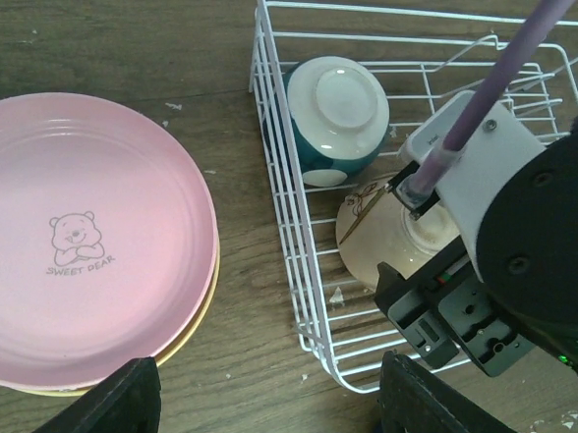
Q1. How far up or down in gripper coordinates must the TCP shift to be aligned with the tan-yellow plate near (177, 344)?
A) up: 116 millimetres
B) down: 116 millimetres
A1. B)

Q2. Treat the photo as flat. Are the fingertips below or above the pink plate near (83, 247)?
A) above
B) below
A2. B)

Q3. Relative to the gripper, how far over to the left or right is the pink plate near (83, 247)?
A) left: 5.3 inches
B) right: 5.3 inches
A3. A)

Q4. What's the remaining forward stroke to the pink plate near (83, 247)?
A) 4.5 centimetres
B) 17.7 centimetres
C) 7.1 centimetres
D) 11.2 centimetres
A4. B)

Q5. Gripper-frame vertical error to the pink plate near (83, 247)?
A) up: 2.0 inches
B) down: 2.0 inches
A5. B)

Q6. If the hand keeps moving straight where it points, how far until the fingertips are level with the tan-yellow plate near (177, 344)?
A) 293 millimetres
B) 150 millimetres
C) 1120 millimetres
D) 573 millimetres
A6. B)

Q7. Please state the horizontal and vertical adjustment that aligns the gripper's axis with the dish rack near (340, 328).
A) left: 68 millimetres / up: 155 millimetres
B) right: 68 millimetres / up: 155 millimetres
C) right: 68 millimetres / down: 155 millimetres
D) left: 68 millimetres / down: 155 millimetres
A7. C)

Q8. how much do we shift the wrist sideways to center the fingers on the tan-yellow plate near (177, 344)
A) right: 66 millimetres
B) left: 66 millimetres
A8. B)

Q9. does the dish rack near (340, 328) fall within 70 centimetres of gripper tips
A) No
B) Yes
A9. B)

